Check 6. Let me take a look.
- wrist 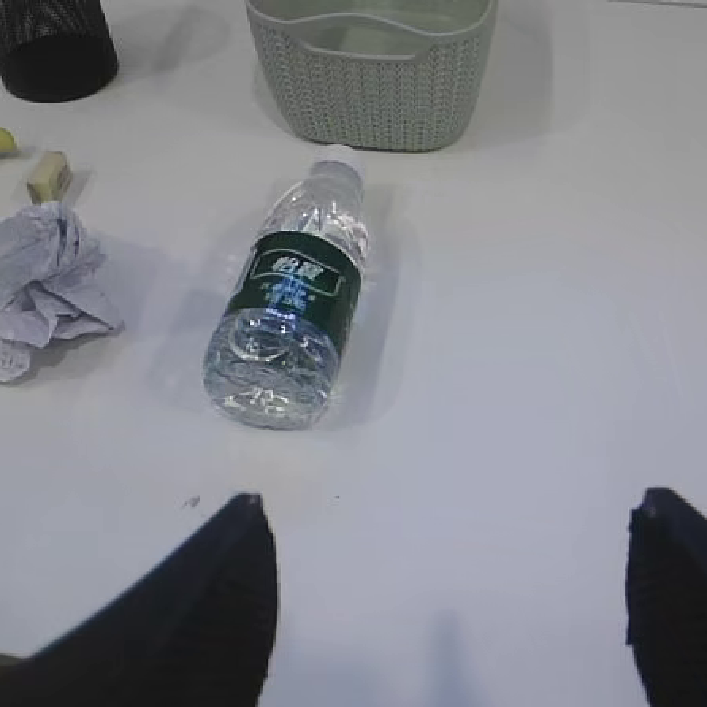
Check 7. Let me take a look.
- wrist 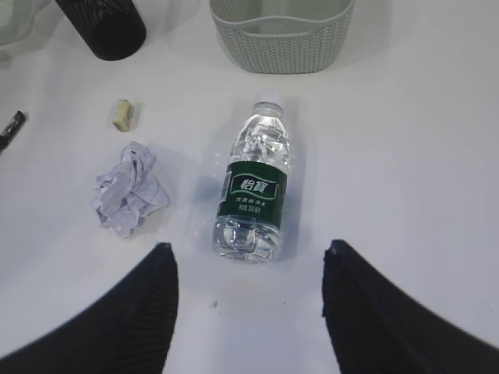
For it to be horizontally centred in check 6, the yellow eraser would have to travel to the right.
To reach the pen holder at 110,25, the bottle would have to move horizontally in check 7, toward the left.
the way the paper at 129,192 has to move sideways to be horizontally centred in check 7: right.
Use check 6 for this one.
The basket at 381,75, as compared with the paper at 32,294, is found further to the right in the image.
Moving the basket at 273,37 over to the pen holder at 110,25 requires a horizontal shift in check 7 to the left.
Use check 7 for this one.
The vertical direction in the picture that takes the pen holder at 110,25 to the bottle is down.
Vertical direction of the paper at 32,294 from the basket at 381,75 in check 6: down
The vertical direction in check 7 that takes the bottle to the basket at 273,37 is up.
